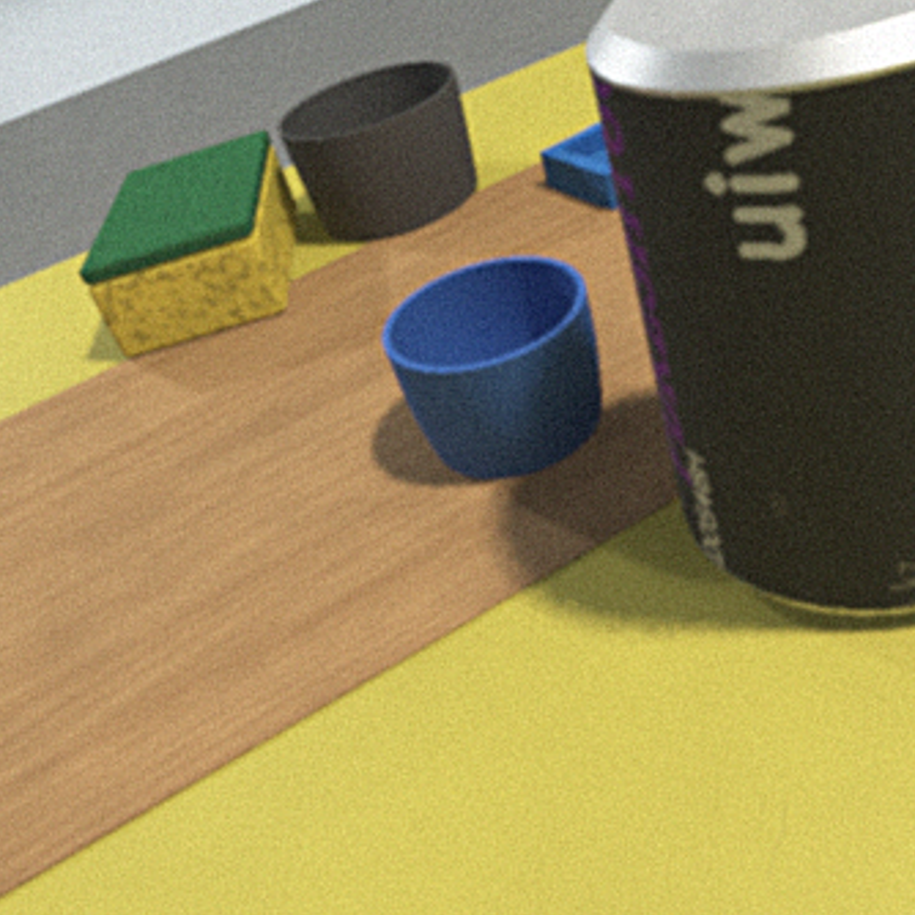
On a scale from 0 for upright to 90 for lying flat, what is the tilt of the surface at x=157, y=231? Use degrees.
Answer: about 89°
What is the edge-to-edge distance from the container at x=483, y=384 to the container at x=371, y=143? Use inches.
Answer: about 4 inches
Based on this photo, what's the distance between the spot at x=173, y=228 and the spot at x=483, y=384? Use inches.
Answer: about 7 inches
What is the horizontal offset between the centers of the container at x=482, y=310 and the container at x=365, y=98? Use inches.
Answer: about 7 inches
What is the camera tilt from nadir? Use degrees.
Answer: about 54°
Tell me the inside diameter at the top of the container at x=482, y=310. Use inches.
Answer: about 2 inches
